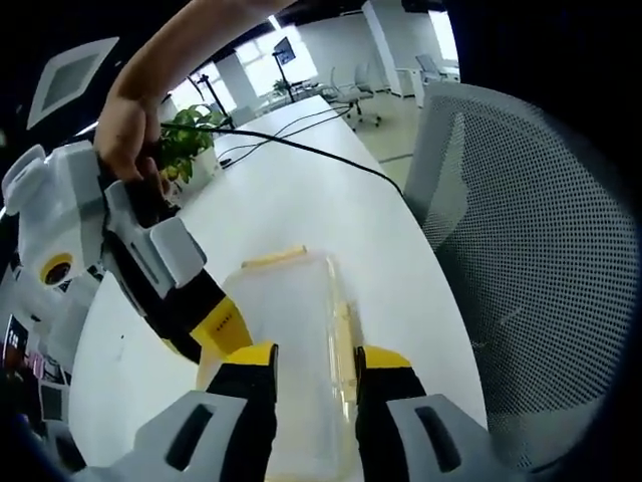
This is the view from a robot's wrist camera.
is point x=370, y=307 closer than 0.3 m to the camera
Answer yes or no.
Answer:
yes
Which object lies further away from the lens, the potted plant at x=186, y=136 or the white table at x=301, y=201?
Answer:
the potted plant
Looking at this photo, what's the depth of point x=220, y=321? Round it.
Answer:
9 cm
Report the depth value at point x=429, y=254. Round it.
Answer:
21 cm
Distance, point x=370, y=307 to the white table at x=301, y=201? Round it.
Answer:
23 cm
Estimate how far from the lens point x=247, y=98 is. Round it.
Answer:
395 cm
